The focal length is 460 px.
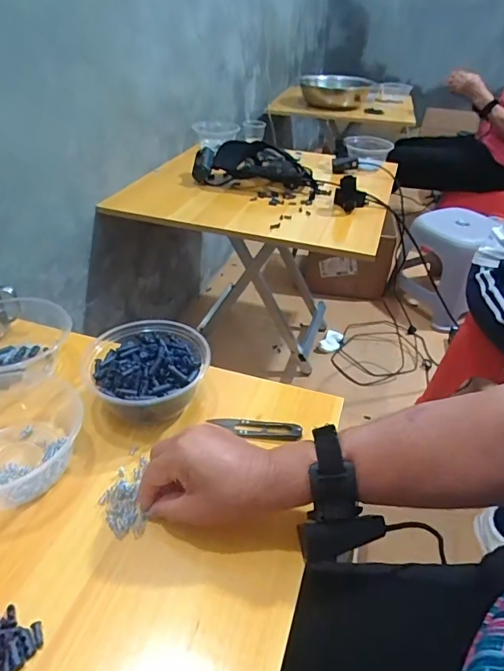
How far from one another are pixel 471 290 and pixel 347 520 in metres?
0.658

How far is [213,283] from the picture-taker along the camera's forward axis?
1.577 metres

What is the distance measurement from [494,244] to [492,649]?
0.745 m

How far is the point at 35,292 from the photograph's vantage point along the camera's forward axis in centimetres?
81.4

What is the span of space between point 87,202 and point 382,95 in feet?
3.877

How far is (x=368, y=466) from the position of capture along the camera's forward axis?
1.170 feet

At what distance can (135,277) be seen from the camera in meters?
1.150

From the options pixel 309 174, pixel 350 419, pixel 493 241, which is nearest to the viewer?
pixel 493 241

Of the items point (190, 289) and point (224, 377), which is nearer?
point (224, 377)

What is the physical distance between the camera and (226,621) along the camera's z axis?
35.6cm

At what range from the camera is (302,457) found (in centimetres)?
37.4

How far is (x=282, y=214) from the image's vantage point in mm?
922

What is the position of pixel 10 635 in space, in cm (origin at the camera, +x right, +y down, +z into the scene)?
(-17.3, 21.5, 33.8)

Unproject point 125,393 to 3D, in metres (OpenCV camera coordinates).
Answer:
(-0.126, 0.058, 0.461)

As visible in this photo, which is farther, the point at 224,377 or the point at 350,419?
the point at 350,419

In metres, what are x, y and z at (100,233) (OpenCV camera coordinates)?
(-0.324, -0.219, 0.983)

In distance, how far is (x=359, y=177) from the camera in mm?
1085

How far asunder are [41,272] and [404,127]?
144.8 centimetres

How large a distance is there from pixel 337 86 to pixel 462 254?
2.250ft

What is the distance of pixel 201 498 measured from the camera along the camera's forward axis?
376 millimetres

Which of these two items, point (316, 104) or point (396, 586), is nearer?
point (396, 586)

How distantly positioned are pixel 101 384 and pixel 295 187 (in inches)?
27.46

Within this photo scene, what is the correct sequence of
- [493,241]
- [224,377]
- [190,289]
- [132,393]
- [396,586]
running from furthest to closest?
[190,289] > [493,241] > [224,377] > [132,393] > [396,586]
